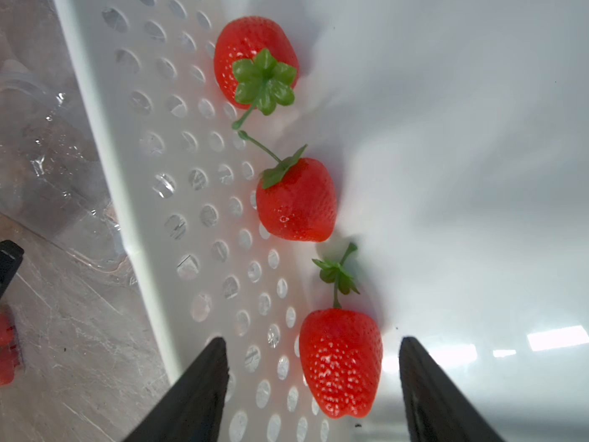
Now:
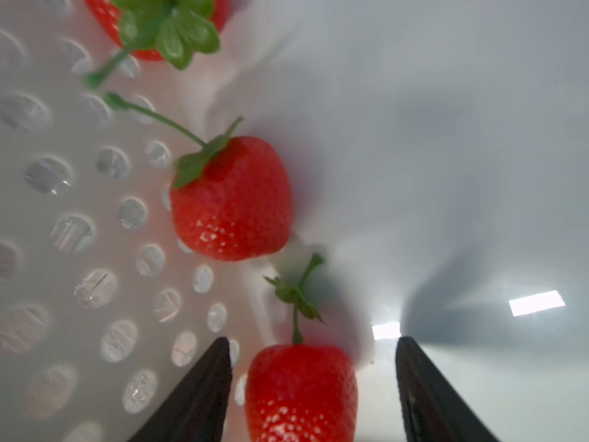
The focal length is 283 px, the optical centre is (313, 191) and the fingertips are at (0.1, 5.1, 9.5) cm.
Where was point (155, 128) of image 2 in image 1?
[245, 153]
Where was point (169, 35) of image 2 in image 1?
[263, 95]
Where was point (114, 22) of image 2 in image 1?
[233, 89]
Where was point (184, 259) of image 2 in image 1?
[261, 240]
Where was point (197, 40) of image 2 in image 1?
[280, 97]
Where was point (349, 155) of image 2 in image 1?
[377, 170]
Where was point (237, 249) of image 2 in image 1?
[300, 232]
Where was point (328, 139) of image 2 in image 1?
[363, 159]
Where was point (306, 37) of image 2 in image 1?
[350, 89]
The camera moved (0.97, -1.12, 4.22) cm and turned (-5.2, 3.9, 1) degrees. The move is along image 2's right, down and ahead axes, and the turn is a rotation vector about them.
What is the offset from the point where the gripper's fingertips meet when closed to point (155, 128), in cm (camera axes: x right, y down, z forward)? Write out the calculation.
Match in image 1: (245, 153)
Lens distortion: small
Corrected for the turn = (245, 153) rotated by (5.2, -3.9, -1) degrees = (222, 127)
Disparity in x = 222 - 155 = 67 px
Pixels from centre = 222 - 313 = -91 px
Depth = (focal length × move right - pixels from centre × move ahead) / disparity = (283 × 0.97 - (-91) × 4.22) / 67 = (274.51 - (-384.02)) / 67 = 658.53 / 67 = 9.8 cm
Right of the camera ≈ -5.5 cm
Down from the camera ≈ -2.0 cm
From the fingertips = (right, down, depth) - fingertips = (-5.5, -2.0, 9.8) - (0.1, 5.1, 9.5) = (-5.6, -7.1, 0.3) cm
Is that point where the fingertips would close? no
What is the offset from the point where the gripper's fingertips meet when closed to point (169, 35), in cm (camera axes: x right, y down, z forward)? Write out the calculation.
Match in image 1: (263, 95)
Lens distortion: small
Corrected for the turn = (263, 95) rotated by (5.2, -3.9, -1) degrees = (239, 65)
Disparity in x = 239 - 169 = 70 px
Pixels from centre = 239 - 313 = -74 px
Depth = (focal length × move right - pixels from centre × move ahead) / disparity = (283 × 0.97 - (-74) × 4.22) / 70 = (274.51 - (-312.28)) / 70 = 586.79 / 70 = 8.4 cm
Right of the camera ≈ -4.3 cm
Down from the camera ≈ -4.3 cm
From the fingertips = (right, down, depth) - fingertips = (-4.3, -4.3, 8.4) - (0.1, 5.1, 9.5) = (-4.4, -9.4, -1.1) cm
Is that point where the fingertips would close? no
